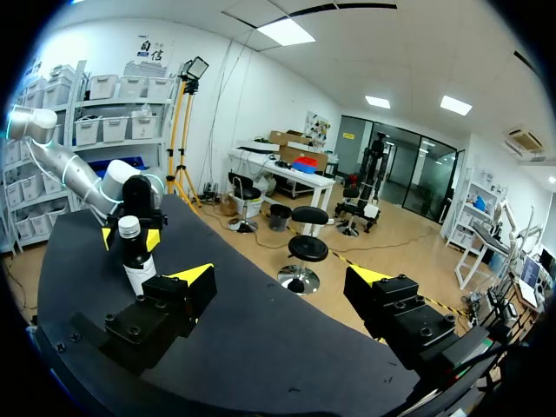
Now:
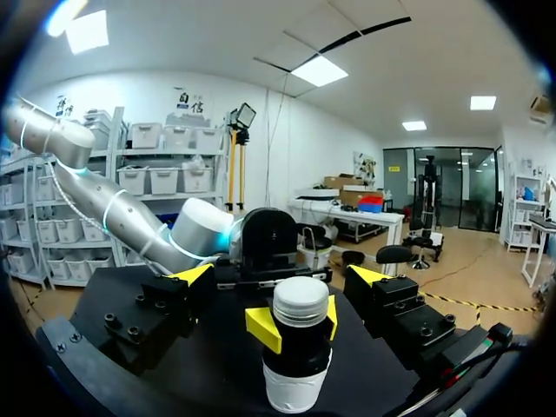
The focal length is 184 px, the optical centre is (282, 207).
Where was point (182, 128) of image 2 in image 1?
[137, 78]
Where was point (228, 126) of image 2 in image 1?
[179, 77]
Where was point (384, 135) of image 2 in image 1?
[345, 102]
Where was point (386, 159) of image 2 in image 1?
[342, 125]
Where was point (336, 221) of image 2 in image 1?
[275, 175]
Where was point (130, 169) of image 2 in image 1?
[86, 120]
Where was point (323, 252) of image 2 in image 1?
[253, 202]
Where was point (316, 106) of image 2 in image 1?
[279, 63]
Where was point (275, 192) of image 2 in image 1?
[219, 140]
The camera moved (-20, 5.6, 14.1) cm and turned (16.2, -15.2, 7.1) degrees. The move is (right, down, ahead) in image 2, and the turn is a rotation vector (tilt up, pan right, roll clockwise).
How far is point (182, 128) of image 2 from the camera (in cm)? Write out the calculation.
In image 1: (137, 78)
Lens distortion: too large to triangulate
Estimated depth ≈ 142.0 cm
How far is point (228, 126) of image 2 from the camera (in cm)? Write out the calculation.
In image 1: (179, 77)
Lens distortion: too large to triangulate
Estimated depth ≈ 159.7 cm
